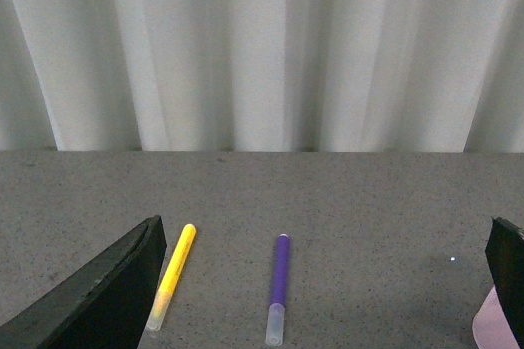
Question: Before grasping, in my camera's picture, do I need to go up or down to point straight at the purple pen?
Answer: down

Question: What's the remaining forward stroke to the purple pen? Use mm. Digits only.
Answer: 214

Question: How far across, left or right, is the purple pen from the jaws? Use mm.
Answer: left by 126

